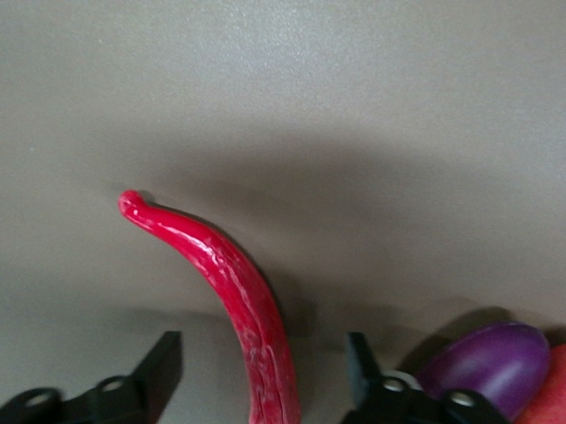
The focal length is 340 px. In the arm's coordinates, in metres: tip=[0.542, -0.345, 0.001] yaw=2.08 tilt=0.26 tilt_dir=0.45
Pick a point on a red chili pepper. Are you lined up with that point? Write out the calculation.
Red chili pepper: at (228, 271)
Going straight down, the gripper lands at: (264, 345)
Offset right in the image ≈ -0.013 m
Offset up in the image ≈ 0.043 m
Image right, in the arm's axes = (cos(yaw), sin(yaw)) = (cos(2.08), sin(2.08)) = (-0.487, 0.873)
Image up, in the arm's axes = (-sin(yaw), cos(yaw)) = (-0.873, -0.487)
Move = offset right * image right + offset up * image up = -0.013 * (-0.487, 0.873) + 0.043 * (-0.873, -0.487) = (-0.031, -0.032) m
New position = tip + move = (0.542, -0.345) + (-0.031, -0.032) = (0.511, -0.377) m
Distance to move = sqrt((-0.031)^2 + (-0.032)^2) = 0.045 m
Lined up (within 0.02 m)? 0.045 >= 0.02, so no
